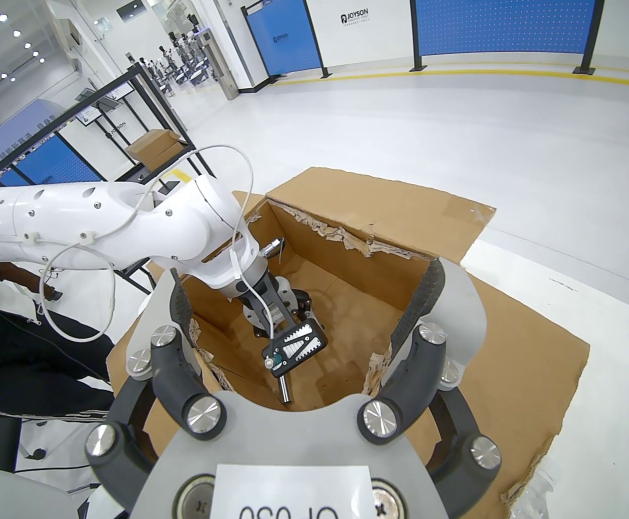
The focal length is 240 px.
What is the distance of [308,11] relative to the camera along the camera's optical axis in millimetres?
2714

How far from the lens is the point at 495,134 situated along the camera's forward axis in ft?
4.913

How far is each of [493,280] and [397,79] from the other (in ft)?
9.468

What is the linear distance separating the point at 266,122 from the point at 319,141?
1.056 metres

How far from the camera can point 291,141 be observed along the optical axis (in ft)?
7.574

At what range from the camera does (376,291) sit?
0.376 m

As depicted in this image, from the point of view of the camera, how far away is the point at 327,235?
350 mm

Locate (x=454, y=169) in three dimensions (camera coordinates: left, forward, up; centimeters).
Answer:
(-81.7, 142.1, 52.4)

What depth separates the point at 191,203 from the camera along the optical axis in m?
0.226

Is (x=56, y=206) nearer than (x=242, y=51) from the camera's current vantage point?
Yes

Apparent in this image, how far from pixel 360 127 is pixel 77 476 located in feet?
9.520

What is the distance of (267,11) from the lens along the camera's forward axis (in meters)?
2.986

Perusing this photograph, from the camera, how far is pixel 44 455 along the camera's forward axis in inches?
43.25

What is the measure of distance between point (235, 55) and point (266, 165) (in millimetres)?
2661

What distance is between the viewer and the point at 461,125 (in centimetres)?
165.6

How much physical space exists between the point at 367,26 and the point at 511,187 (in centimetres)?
257.0

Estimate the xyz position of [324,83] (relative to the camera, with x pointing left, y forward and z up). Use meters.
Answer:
(-0.099, 3.049, 2.308)

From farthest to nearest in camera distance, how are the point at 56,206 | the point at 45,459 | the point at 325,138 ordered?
the point at 325,138, the point at 45,459, the point at 56,206

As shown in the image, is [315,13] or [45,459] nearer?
[45,459]

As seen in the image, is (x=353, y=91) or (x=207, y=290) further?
(x=353, y=91)

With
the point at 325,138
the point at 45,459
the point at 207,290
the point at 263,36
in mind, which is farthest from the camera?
the point at 263,36

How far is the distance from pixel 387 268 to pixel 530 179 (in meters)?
1.439

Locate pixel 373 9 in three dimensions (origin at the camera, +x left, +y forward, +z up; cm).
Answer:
(-62.2, 231.5, 259.9)
